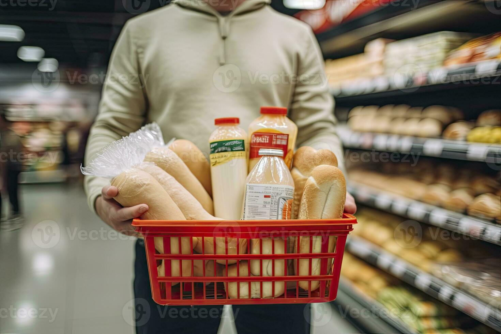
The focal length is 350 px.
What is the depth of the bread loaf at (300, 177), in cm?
88.0
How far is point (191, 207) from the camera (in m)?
0.810
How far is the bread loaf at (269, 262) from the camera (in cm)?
74.1
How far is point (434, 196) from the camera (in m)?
2.209
